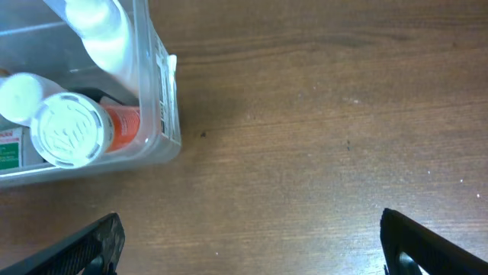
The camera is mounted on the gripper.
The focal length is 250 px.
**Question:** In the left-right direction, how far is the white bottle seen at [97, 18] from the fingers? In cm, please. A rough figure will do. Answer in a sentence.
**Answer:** Measured left/right from the fingertips, the white bottle seen at [97, 18] sits 9 centimeters left.

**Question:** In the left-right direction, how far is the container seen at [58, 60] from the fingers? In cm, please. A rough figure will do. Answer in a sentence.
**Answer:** Measured left/right from the fingertips, the container seen at [58, 60] sits 19 centimeters left.

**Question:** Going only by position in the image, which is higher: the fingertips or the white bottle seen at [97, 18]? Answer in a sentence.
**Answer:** The white bottle seen at [97, 18] is higher in the image.

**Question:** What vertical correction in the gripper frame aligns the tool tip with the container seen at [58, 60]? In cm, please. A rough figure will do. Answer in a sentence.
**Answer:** The up/down offset of the container seen at [58, 60] from the tool axis, in the gripper's frame, is 4 centimeters up.

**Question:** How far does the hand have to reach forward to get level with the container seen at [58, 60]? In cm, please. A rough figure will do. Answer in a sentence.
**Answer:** The remaining forward travel before the fingers are even with the container seen at [58, 60] is 19 centimeters.

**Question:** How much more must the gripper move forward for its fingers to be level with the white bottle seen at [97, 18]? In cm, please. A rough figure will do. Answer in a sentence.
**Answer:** Only counting the approach direction, the white bottle seen at [97, 18] is forward of the fingertip plane by 9 centimeters.

